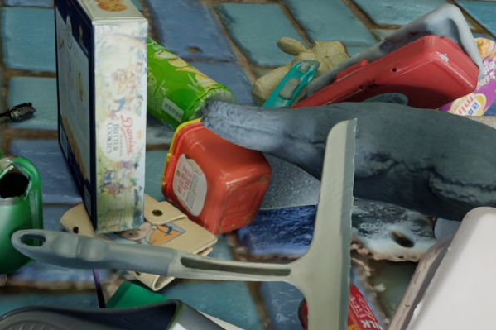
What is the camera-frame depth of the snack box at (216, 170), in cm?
68.2
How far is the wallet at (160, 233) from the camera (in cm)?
65.2
